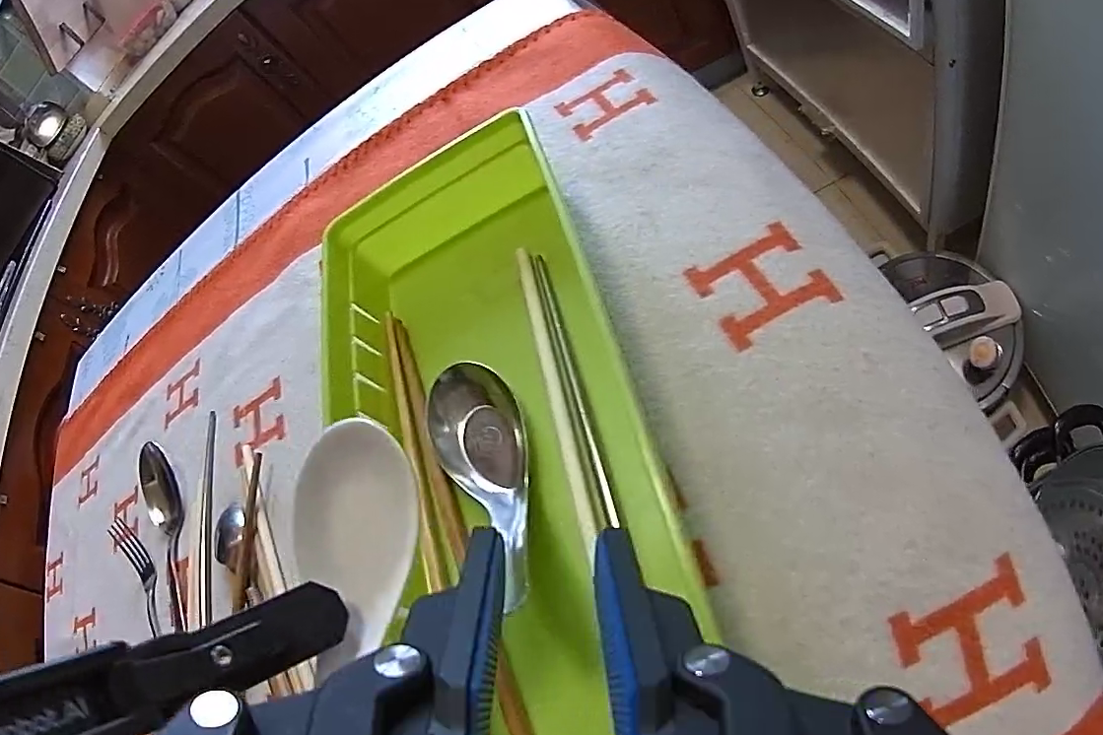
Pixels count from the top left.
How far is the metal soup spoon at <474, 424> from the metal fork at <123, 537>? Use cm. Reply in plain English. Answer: It's about 32.9 centimeters.
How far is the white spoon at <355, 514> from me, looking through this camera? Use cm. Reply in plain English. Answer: Close to 15.7 centimeters.
